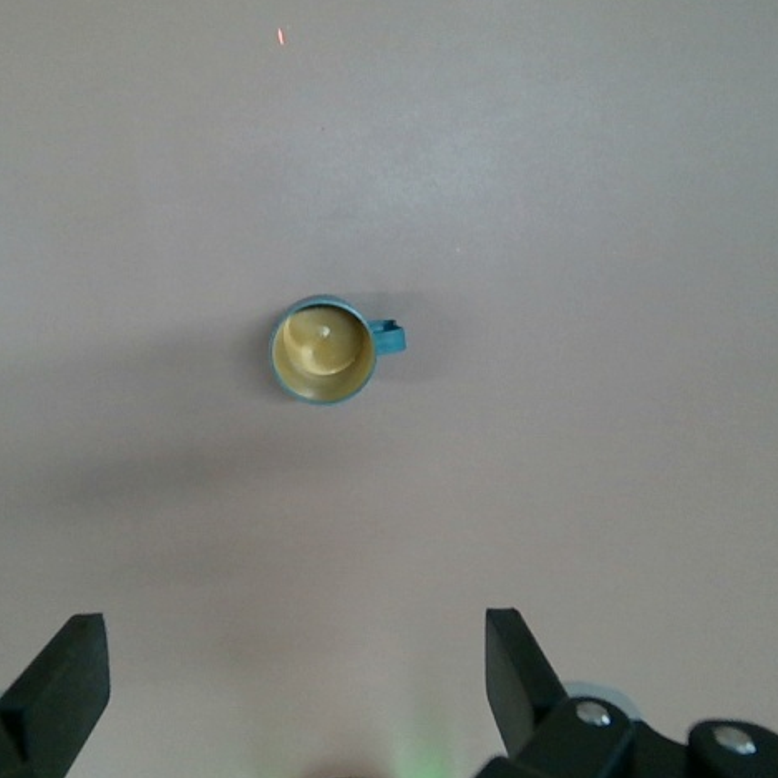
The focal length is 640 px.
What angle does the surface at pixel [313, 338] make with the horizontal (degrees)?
9
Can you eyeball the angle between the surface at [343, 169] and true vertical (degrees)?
90
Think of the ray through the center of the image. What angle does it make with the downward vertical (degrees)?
14
